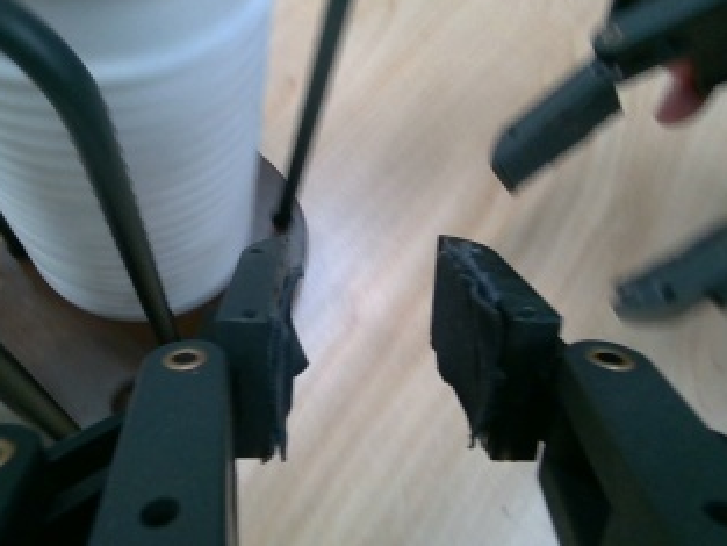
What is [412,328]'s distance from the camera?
0.193 m

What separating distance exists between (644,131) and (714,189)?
0.045 m

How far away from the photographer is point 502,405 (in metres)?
0.080

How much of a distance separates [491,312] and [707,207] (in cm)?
24.2

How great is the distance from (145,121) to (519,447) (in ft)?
0.290

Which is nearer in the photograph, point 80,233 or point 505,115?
point 80,233

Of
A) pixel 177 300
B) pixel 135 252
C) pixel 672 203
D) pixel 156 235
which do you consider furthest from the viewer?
pixel 672 203

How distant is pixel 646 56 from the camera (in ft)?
0.498

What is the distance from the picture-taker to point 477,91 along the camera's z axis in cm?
27.2

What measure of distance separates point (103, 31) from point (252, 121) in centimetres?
5.0

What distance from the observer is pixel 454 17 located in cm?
30.1

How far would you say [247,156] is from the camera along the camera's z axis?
0.134 metres

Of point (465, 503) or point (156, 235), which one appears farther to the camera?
point (465, 503)

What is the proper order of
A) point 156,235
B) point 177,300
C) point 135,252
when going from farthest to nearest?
point 177,300
point 156,235
point 135,252

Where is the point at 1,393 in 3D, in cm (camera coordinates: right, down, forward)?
(-6.1, 2.0, 7.8)

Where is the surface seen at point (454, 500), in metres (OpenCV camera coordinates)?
(0.029, 0.073, 0.166)

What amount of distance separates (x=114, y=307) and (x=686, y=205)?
0.264 metres

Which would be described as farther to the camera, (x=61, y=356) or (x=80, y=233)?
(x=61, y=356)

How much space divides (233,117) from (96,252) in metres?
0.050

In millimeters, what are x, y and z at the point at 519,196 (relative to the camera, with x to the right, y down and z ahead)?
(71, -35, 240)

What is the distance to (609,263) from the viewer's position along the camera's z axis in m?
0.232

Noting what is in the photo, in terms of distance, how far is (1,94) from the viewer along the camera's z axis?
8.0 centimetres

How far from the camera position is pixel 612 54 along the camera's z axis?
0.149 m
